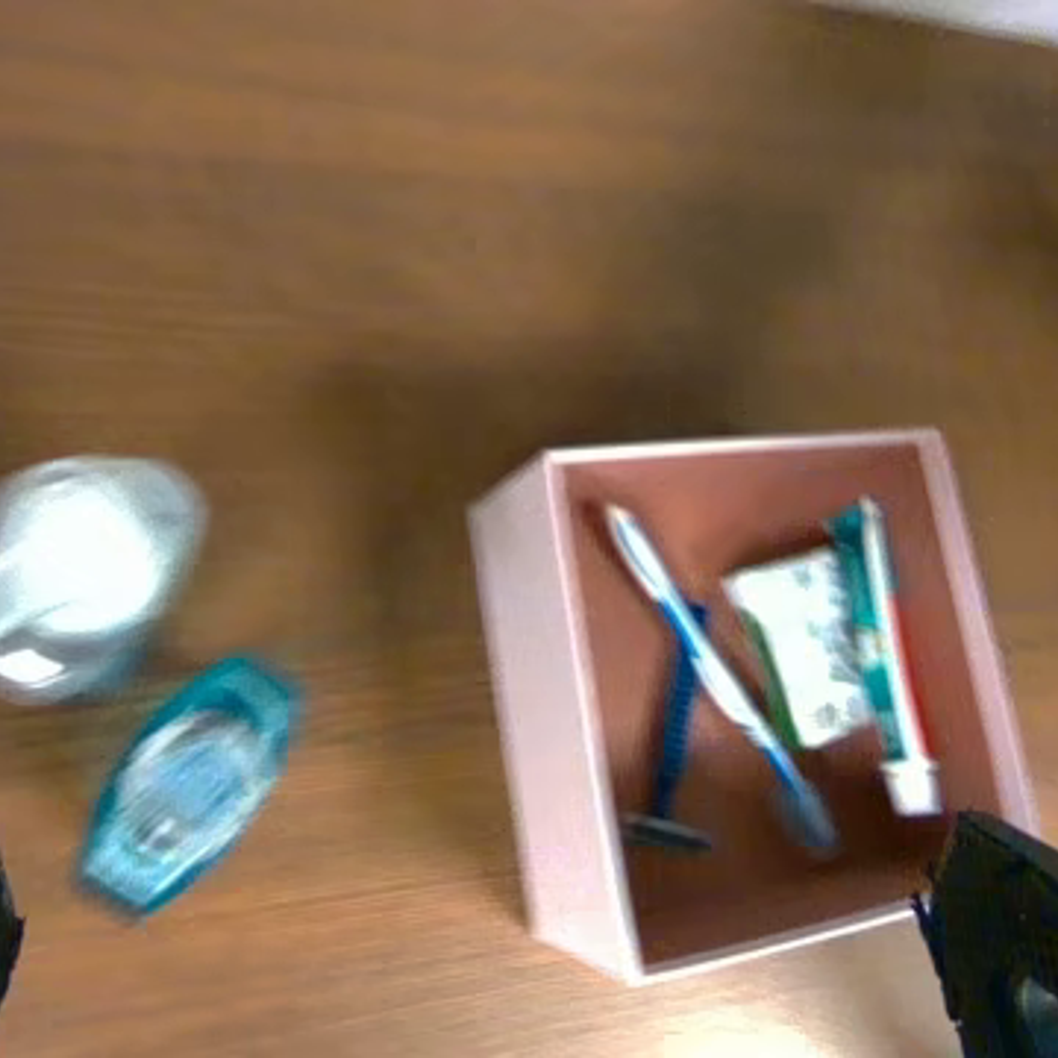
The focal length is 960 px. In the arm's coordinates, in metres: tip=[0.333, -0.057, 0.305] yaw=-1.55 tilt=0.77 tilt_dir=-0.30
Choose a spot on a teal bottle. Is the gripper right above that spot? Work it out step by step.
Teal bottle: at (186, 777)
Where the gripper would land: (247, 808)
Offset right in the picture ≈ -0.027 m
Offset up in the picture ≈ 0.011 m
Picture right, in the arm's axes = (cos(yaw), sin(yaw)) = (cos(-1.55), sin(-1.55)) = (0.021, -1.000)
Picture up, in the arm's axes = (-sin(yaw), cos(yaw)) = (1.000, 0.021)
Move = offset right × picture right + offset up × picture up = -0.027 × (0.021, -1.000) + 0.011 × (1.000, 0.021) = (0.010, 0.027) m
Goal = tip + move = (0.333, -0.057) + (0.010, 0.027) = (0.343, -0.030) m
Length of the move = √(0.010² + 0.027²) = 0.029 m
Lined up (within 0.02 m)? 0.029 ≥ 0.02, so no
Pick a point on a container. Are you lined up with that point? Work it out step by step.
Container: at (536, 771)
Where the gripper would land: (247, 808)
Offset right in the picture ≈ 0.112 m
Offset up in the picture ≈ 0.016 m
Picture right, in the arm's axes = (cos(yaw), sin(yaw)) = (cos(-1.55), sin(-1.55)) = (0.021, -1.000)
Picture up, in the arm's axes = (-sin(yaw), cos(yaw)) = (1.000, 0.021)
Move = offset right × picture right + offset up × picture up = 0.112 × (0.021, -1.000) + 0.016 × (1.000, 0.021) = (0.018, -0.112) m
Goal = tip + move = (0.333, -0.057) + (0.018, -0.112) = (0.351, -0.169) m
Length of the move = √(0.018² + (-0.112)²) = 0.113 m
Lined up (within 0.02 m)? 0.113 ≥ 0.02, so no
